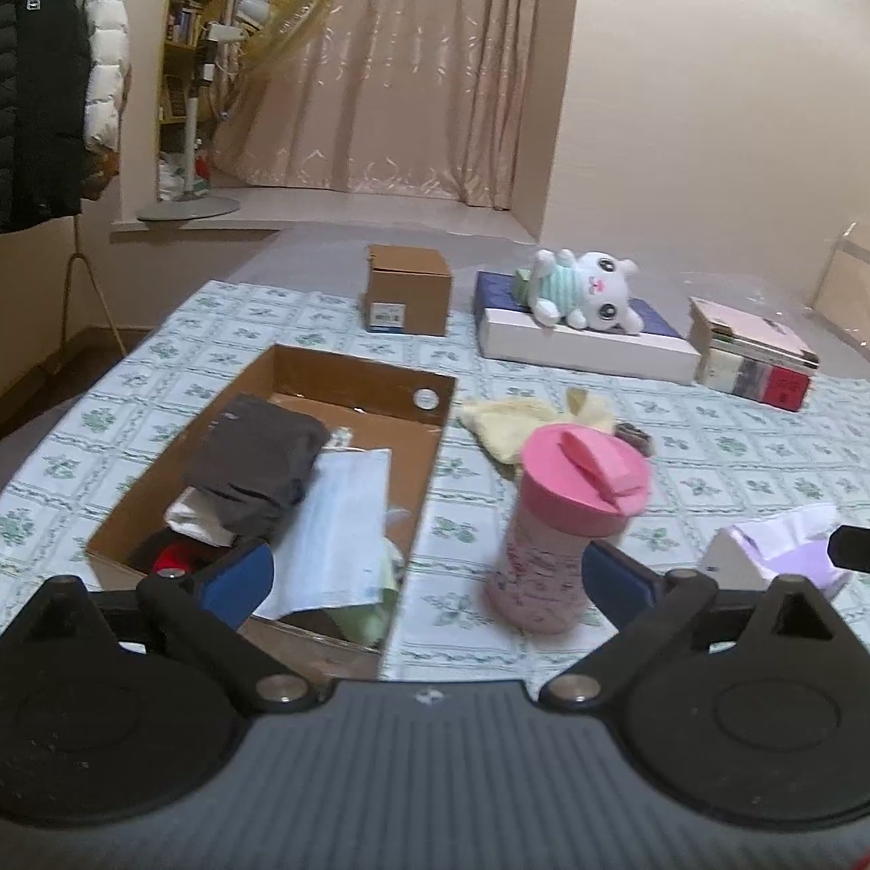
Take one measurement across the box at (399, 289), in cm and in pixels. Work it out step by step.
Actual span ≈ 12.6 cm
Edge pixels: (367, 287), (450, 293)
Span in the image = √((450 − 367)² + (293 − 287)²) = 83 px
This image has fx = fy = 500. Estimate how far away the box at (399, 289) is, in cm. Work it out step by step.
Depth = focal length × actual span / span in the image = 500 × 12.6 / 83 = 75.9 cm
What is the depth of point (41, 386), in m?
1.345
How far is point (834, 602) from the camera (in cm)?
36.9
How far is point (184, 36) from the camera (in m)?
1.473
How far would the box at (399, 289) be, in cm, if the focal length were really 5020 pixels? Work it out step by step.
Depth = focal length × actual span / span in the image = 5020 × 12.6 / 83 = 762.1 cm
